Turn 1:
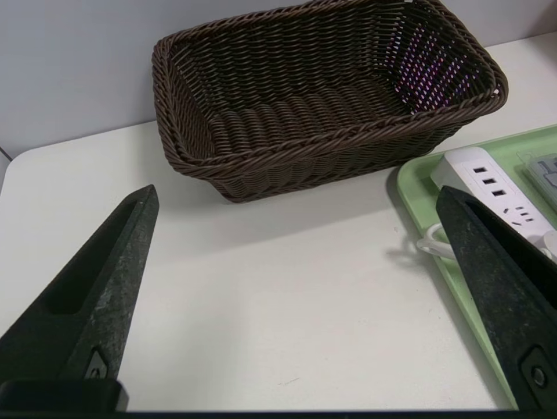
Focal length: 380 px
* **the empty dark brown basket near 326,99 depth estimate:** 17.8 inches.
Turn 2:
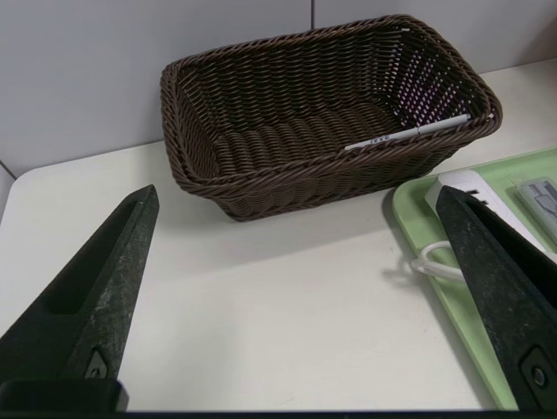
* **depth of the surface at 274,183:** 11.9 inches.
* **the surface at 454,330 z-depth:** 12.5 inches.
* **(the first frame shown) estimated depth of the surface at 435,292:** 12.7 inches.
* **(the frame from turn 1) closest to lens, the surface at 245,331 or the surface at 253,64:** The surface at 245,331.
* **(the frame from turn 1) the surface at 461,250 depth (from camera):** 4.3 inches.
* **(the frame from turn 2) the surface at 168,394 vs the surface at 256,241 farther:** The surface at 256,241.
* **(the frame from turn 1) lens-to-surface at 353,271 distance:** 13.3 inches.
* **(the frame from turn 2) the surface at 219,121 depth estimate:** 17.9 inches.
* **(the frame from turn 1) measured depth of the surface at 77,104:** 16.7 inches.
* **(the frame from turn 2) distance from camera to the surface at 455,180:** 14.3 inches.
